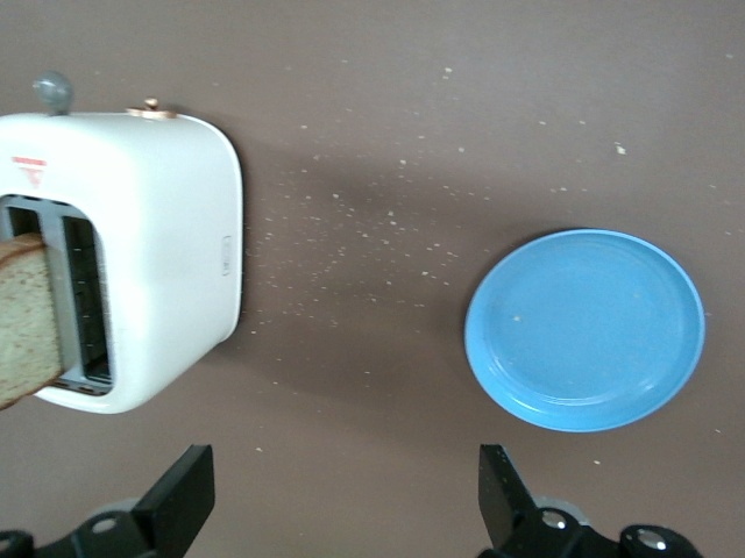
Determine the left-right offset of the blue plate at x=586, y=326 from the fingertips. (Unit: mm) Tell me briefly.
Around 202 mm right.
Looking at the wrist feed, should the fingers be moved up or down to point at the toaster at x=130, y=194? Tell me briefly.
Up, as the camera sees it.
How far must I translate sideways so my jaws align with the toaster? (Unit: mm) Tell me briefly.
Looks like 148 mm left.
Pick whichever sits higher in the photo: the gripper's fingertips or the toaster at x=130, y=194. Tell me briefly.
The toaster at x=130, y=194 is higher in the photo.
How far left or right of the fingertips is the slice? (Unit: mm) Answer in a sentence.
My estimate is 233 mm left.
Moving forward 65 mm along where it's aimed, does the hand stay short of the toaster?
Yes
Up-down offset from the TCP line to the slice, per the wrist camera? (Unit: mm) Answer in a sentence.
You need 7 mm up.
